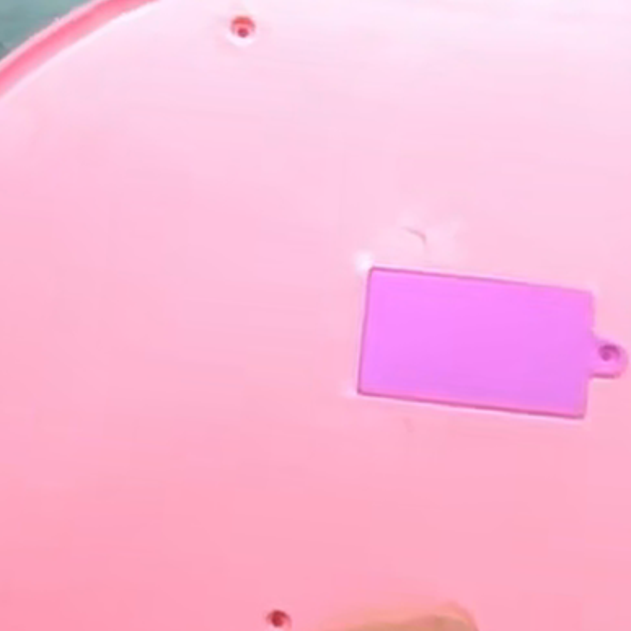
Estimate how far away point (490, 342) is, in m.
0.339
